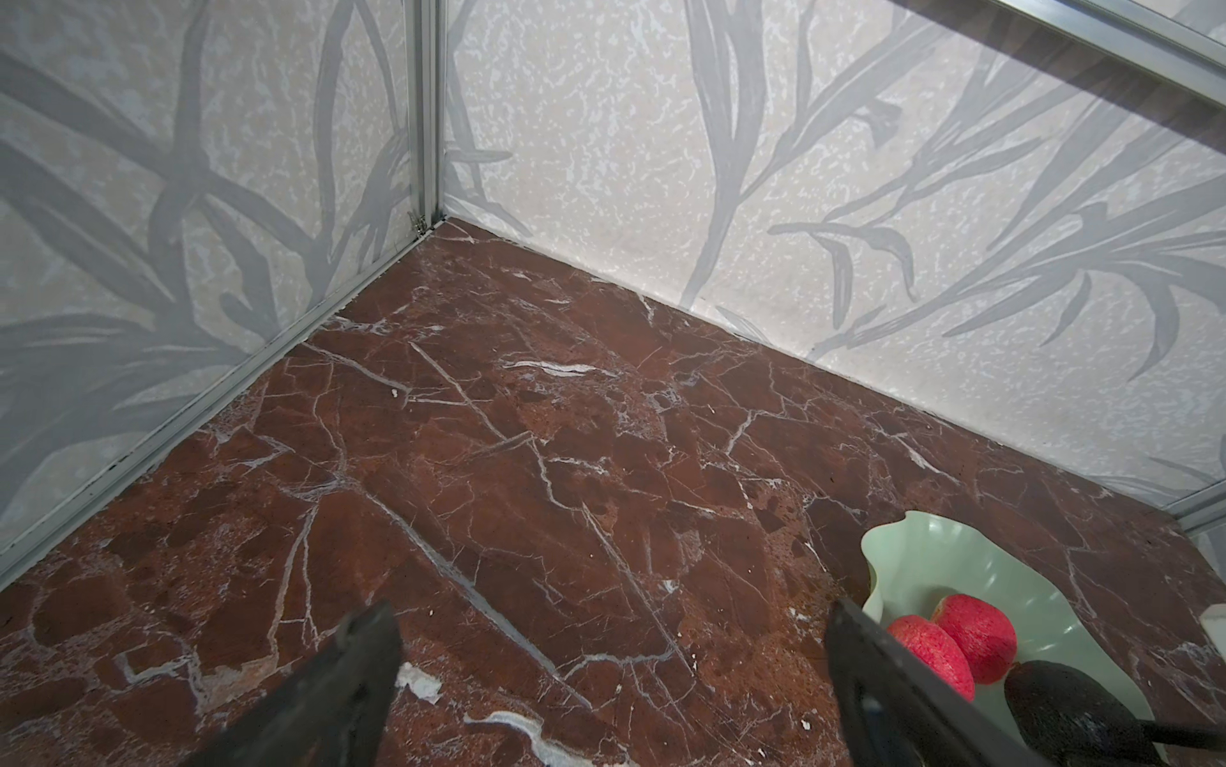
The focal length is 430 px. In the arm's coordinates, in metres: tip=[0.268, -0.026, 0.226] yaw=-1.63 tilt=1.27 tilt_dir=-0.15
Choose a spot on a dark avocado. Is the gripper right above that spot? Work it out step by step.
Dark avocado: at (1070, 717)
Going straight down, the gripper lands at: (492, 766)
Error right in the picture ≈ 0.335 m
Error up in the picture ≈ 0.019 m
Picture right, in the arm's axes = (cos(yaw), sin(yaw)) = (cos(-1.63), sin(-1.63)) = (-0.059, -0.998)
Picture up, in the arm's axes = (-sin(yaw), cos(yaw)) = (0.998, -0.059)
Move = error right · picture right + error up · picture up = 0.335 · (-0.059, -0.998) + 0.019 · (0.998, -0.059) = (-0.001, -0.335) m
Target = tip + move = (0.268, -0.026) + (-0.001, -0.335) = (0.267, -0.361) m
Length of the move = √((-0.001)² + (-0.335)²) = 0.335 m
Lined up (within 0.02 m)? 0.335 ≥ 0.02, so no
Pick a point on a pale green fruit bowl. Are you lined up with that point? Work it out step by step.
Pale green fruit bowl: at (930, 557)
Going straight down, the gripper lands at: (492, 766)
Error right in the picture ≈ 0.353 m
Error up in the picture ≈ 0.136 m
Picture right, in the arm's axes = (cos(yaw), sin(yaw)) = (cos(-1.63), sin(-1.63)) = (-0.059, -0.998)
Picture up, in the arm's axes = (-sin(yaw), cos(yaw)) = (0.998, -0.059)
Move = error right · picture right + error up · picture up = 0.353 · (-0.059, -0.998) + 0.136 · (0.998, -0.059) = (0.115, -0.360) m
Target = tip + move = (0.268, -0.026) + (0.115, -0.360) = (0.383, -0.386) m
Length of the move = √(0.115² + (-0.360)²) = 0.378 m
Lined up (within 0.02 m)? 0.378 ≥ 0.02, so no
